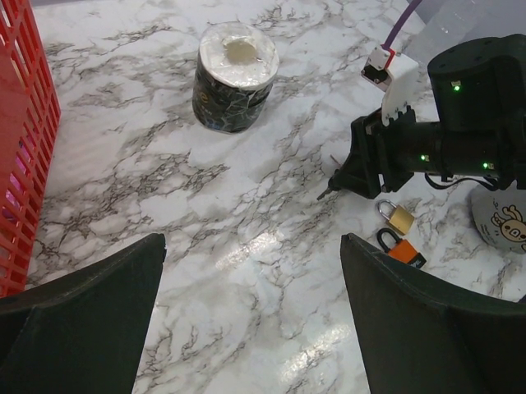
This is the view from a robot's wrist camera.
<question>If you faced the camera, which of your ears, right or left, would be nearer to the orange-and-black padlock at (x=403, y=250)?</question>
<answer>left</answer>
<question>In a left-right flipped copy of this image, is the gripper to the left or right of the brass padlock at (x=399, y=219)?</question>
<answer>right</answer>
